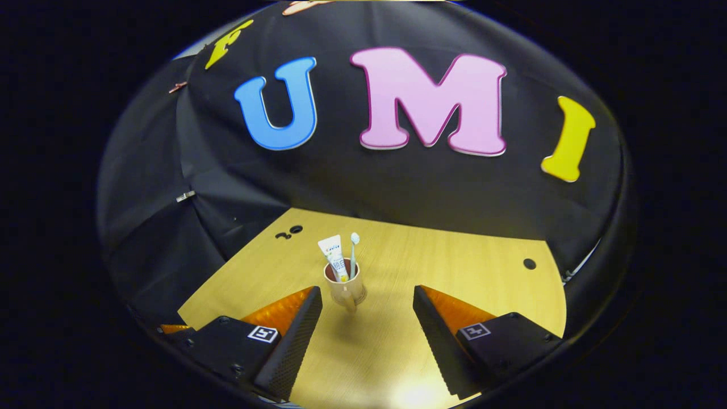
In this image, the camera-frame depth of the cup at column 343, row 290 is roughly 13 in.
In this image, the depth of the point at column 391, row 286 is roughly 17 in.
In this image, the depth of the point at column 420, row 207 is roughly 19 in.
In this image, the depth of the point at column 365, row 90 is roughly 13 in.
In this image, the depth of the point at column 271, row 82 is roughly 14 in.
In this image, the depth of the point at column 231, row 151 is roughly 21 in.
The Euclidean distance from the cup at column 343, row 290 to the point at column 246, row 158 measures 24 in.
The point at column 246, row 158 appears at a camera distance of 22 in.
